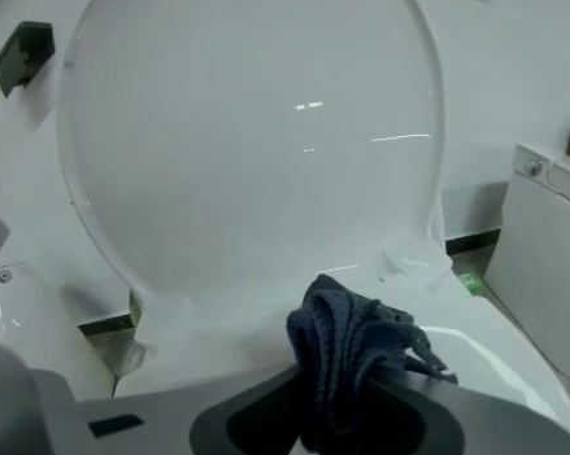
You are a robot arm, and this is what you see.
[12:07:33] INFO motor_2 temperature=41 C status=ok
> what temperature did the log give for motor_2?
the log gives 41 c for motor_2.
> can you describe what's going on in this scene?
a gripper is holding a folded dark cloth in front of a white toilet with its lid up. there are white walls behind it, with other white fixtures partly visible on the left and right.
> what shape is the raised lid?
it's a rounded oval.
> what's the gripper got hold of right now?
it's holding a bunched-up dark blue cloth.
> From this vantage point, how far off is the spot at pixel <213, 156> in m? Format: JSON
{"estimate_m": 0.159}
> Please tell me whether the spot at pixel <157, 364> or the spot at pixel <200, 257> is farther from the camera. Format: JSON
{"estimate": "spot at pixel <200, 257>"}
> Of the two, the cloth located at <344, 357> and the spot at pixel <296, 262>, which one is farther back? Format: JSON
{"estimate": "spot at pixel <296, 262>"}
